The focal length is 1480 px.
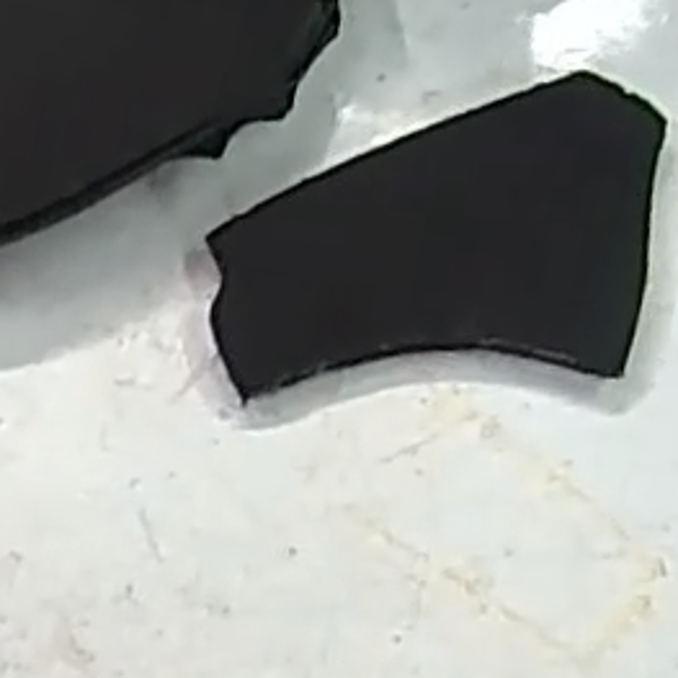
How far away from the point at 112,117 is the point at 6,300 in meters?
0.09

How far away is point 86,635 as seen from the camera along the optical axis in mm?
430

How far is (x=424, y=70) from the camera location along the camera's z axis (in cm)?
50.0

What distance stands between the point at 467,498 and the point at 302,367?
65 mm

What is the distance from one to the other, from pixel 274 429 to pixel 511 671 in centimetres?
10.2

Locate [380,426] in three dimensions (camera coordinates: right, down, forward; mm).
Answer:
(13, 27, 449)

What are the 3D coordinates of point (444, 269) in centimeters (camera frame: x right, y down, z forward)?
(3.3, -2.2, 46.1)

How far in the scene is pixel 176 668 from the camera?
42.4 cm

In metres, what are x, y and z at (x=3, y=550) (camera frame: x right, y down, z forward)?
(-0.099, 0.062, 0.444)

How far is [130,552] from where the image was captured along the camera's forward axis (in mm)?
441

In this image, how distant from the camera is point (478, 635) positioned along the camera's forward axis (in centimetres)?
42.0

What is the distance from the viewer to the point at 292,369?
45.5cm

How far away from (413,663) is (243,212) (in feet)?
0.50

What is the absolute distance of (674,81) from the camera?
48.4cm

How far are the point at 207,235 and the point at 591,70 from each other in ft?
0.45

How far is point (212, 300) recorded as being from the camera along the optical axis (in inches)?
18.50

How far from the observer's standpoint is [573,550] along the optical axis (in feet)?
1.40

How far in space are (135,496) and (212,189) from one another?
0.341ft
